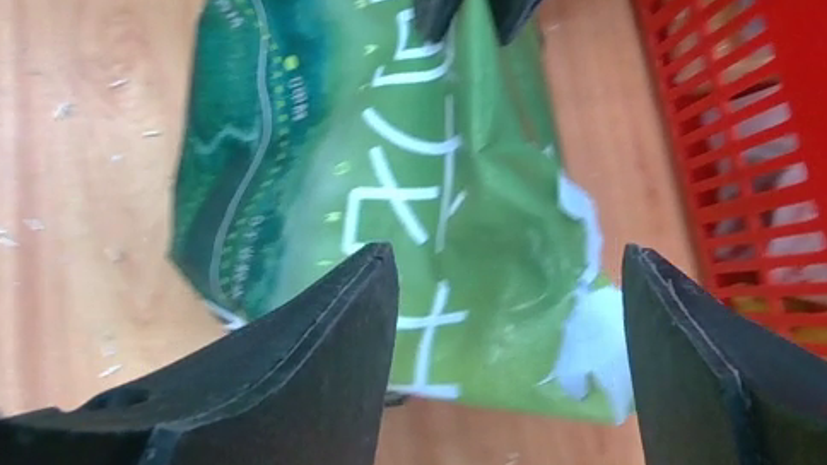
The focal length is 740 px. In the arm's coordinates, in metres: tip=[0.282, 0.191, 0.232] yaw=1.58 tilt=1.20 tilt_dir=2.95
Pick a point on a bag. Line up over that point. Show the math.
Bag: pixel (344, 166)
Going straight down, the gripper lands at: (421, 288)
Offset right in the picture ≈ -0.015 m
Offset up in the picture ≈ 0.037 m
Picture right, in the arm's axes = (cos(yaw), sin(yaw)) = (cos(1.58), sin(1.58)) = (-0.009, 1.000)
Picture up, in the arm's axes = (-sin(yaw), cos(yaw)) = (-1.000, -0.009)
Move = offset right × picture right + offset up × picture up = -0.015 × (-0.009, 1.000) + 0.037 × (-1.000, -0.009) = (-0.037, -0.015) m
Goal = tip + move = (0.282, 0.191) + (-0.037, -0.015) = (0.245, 0.176) m
Length of the move = √((-0.037)² + (-0.015)²) = 0.040 m
Lined up before moving (within 0.02 m)? 0.040 ≥ 0.02, so no
